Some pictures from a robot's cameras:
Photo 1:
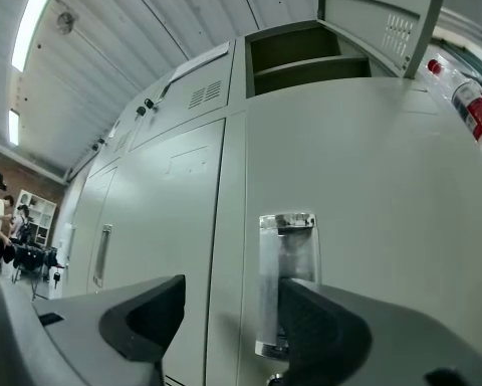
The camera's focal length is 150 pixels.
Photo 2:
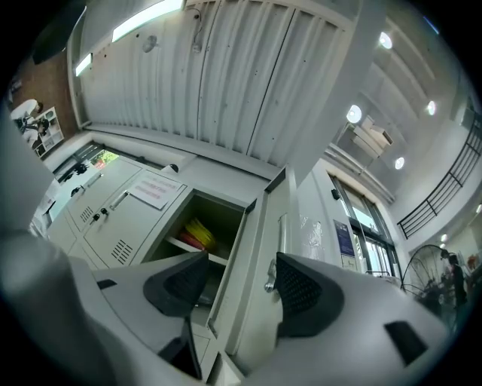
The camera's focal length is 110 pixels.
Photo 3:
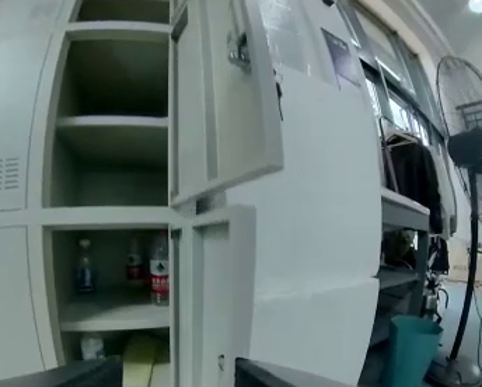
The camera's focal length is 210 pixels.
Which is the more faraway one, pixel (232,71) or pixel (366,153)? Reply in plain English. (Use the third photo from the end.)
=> Checking pixel (232,71) against pixel (366,153), the farther from the camera turns out to be pixel (232,71).
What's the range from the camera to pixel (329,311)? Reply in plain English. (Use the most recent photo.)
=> The camera is separated from pixel (329,311) by 44.4 cm.
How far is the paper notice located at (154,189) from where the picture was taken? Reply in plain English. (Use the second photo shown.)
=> The camera depth at the paper notice located at (154,189) is 41.9 cm.
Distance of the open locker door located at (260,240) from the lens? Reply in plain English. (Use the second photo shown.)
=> The camera is separated from the open locker door located at (260,240) by 25.8 cm.
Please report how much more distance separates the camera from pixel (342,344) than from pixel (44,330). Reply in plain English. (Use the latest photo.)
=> Relative to pixel (44,330), pixel (342,344) is further back by 23.8 cm.
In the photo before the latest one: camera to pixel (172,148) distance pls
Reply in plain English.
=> Pixel (172,148) appears at a camera distance of 136.5 cm.
